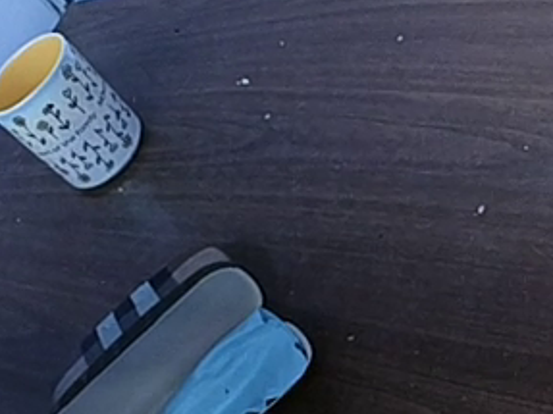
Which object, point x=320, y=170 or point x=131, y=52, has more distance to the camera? Point x=131, y=52.
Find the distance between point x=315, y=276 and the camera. 16.6 in.
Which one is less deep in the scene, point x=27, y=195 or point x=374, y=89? Point x=374, y=89.
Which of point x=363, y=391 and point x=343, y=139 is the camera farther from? Point x=343, y=139.
